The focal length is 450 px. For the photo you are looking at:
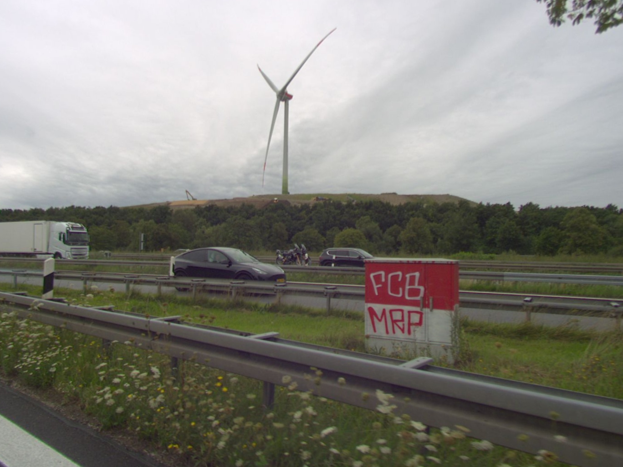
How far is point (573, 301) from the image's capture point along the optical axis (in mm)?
8673

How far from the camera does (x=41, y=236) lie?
135 feet

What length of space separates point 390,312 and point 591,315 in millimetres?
4810

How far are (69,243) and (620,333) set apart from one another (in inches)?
1744

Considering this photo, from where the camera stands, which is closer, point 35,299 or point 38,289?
point 35,299

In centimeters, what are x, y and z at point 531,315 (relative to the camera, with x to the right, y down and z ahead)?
(391, 143, 854)

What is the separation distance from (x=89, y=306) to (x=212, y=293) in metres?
3.99

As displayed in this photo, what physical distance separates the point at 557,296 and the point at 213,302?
7625 millimetres

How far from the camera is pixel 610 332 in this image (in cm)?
798

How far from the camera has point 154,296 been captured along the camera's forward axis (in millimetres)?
13484

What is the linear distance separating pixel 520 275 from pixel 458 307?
88.9ft

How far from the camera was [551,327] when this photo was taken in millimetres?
8572

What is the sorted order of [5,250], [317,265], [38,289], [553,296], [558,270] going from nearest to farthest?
[553,296] → [38,289] → [317,265] → [558,270] → [5,250]

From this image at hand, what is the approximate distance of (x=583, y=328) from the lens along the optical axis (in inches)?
323

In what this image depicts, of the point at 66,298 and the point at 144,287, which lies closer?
the point at 144,287

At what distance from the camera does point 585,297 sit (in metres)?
8.53

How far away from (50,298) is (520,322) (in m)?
13.5

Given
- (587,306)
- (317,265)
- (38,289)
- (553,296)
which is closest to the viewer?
(587,306)

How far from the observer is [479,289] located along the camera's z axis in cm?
1829

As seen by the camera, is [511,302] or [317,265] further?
[317,265]

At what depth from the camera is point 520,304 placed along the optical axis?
28.4 ft

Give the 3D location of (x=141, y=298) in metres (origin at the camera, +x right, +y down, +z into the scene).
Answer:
(-4.98, 1.85, 12.86)

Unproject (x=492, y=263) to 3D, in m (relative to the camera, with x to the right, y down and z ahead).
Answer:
(12.30, 2.00, 32.52)
